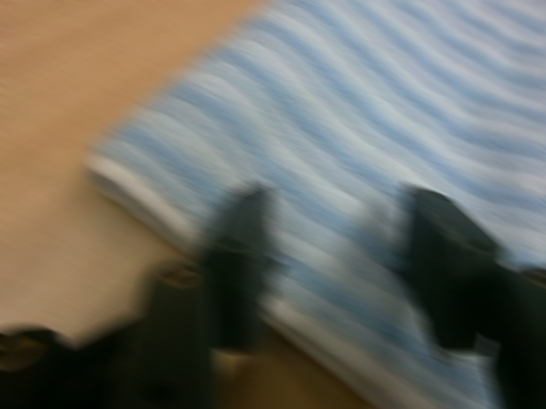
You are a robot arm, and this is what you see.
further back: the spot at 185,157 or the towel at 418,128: the towel at 418,128
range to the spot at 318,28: 148 mm
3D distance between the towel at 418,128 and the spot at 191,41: 96 mm
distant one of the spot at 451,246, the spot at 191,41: the spot at 191,41
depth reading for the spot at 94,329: 103 mm
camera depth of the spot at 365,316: 94 mm
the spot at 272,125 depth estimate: 119 mm
